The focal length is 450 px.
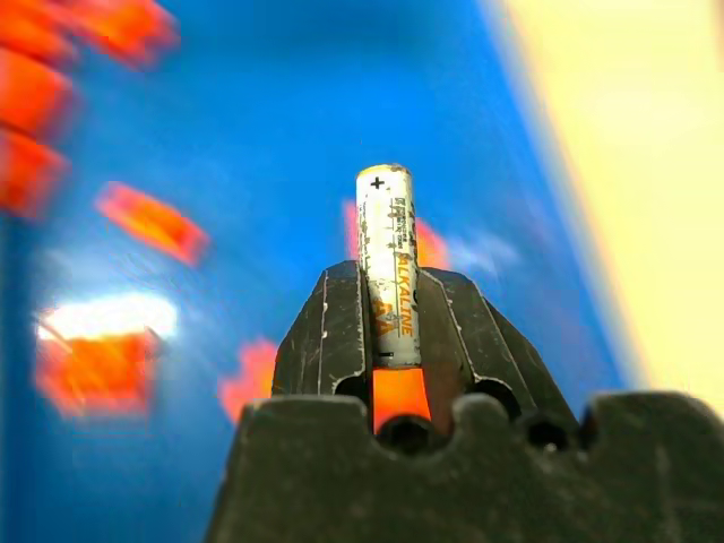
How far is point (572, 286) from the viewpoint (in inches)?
7.35

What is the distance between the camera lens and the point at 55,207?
174 mm

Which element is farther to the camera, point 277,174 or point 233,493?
point 277,174

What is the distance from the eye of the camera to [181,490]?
15.0 centimetres

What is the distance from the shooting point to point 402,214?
0.109m

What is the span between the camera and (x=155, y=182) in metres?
0.187

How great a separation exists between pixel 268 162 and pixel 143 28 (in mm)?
90

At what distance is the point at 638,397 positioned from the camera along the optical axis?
61mm

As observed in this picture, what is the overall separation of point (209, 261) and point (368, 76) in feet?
0.406

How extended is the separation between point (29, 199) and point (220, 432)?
11.8cm

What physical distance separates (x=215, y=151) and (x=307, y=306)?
14.0 centimetres

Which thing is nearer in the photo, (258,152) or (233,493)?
(233,493)

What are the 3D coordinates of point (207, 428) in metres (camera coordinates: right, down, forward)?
(-0.053, 0.056, 0.157)

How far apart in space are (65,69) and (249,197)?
0.100 m

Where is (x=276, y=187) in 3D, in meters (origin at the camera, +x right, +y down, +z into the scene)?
(-0.035, -0.037, 0.197)

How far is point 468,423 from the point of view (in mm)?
58

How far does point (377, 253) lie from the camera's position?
0.342ft

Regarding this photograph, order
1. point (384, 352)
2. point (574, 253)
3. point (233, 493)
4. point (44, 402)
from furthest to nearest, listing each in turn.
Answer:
point (574, 253), point (44, 402), point (384, 352), point (233, 493)

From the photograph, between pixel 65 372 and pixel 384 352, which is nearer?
pixel 384 352

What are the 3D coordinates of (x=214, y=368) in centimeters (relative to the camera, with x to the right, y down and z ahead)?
(-5.2, 3.6, 16.5)

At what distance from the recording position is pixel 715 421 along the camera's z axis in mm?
58

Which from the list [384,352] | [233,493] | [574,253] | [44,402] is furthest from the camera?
[574,253]

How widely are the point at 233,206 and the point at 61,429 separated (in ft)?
0.335
